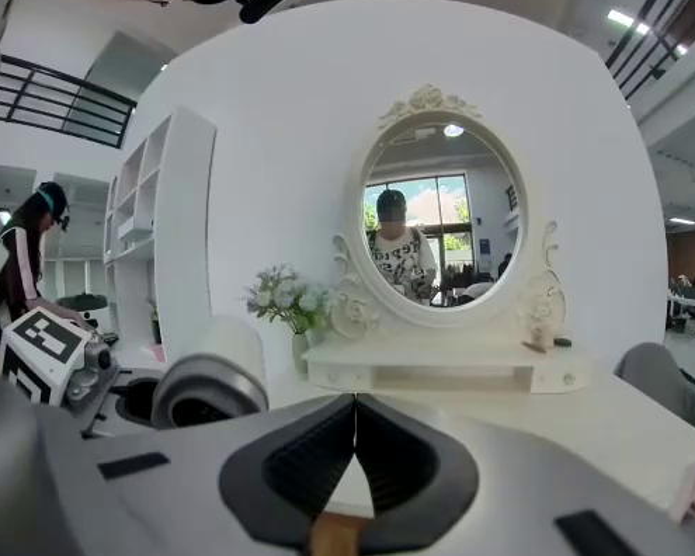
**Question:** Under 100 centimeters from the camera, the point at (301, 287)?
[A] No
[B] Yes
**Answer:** B

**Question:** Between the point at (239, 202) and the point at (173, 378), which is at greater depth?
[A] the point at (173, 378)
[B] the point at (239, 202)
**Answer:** B

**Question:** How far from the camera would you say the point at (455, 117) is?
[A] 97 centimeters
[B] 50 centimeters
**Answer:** B

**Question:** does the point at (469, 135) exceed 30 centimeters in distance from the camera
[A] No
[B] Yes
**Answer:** B

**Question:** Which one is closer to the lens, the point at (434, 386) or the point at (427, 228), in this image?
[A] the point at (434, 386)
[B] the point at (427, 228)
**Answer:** A

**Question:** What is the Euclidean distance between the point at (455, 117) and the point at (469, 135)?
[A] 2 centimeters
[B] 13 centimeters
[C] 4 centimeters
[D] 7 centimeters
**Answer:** D

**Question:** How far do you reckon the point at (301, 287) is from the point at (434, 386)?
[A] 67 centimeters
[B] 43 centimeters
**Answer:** B

